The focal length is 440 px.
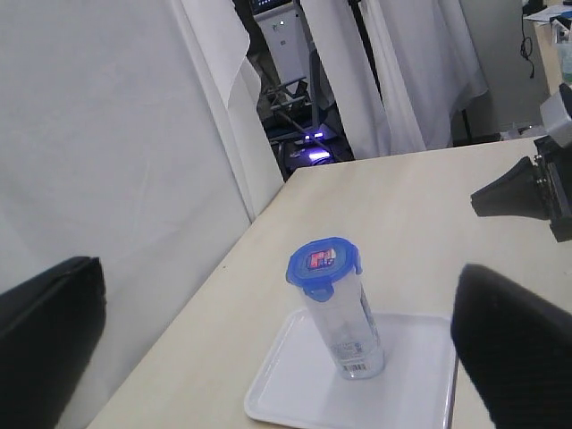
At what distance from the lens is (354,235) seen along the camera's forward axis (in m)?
0.866

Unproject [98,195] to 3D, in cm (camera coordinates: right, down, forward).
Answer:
(-30.8, 0.2, 73.4)

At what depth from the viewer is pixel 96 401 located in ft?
2.315

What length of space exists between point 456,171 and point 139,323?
2.279 feet

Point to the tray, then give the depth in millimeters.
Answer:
[278, 393], 596 millimeters

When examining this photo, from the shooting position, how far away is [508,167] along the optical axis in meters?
0.872

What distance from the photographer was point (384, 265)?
0.751 metres

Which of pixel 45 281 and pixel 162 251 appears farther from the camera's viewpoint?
pixel 162 251

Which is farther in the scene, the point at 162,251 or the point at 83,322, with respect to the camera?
the point at 162,251

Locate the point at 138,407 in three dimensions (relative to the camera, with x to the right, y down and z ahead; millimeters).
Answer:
(-220, 324, 672)

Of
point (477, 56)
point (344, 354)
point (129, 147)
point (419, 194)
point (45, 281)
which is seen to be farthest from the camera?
point (477, 56)

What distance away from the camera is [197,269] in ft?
2.980

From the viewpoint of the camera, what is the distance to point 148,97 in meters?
0.835

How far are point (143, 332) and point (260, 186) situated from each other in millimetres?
450

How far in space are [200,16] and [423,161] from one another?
58.5 centimetres

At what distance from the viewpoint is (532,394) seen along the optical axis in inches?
3.23

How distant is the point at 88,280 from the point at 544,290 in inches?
24.98

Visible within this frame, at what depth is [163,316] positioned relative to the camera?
2.721ft
